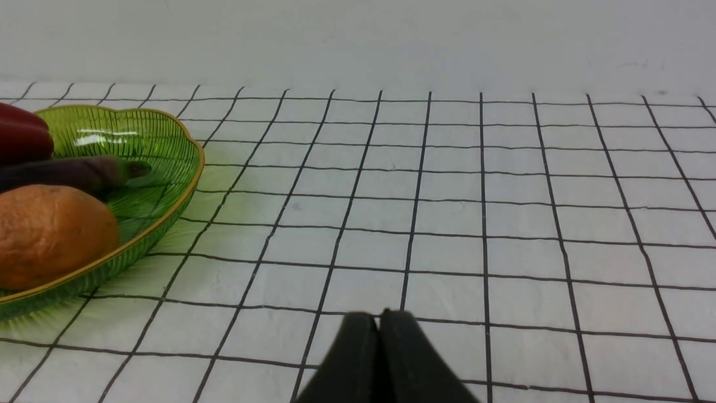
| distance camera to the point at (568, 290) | 349 millimetres |
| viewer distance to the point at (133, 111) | 488 millimetres |
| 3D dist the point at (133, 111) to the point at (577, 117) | 381 millimetres |
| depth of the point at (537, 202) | 424 millimetres |
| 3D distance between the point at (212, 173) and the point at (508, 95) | 287 millimetres |
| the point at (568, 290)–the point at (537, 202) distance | 91 millimetres |
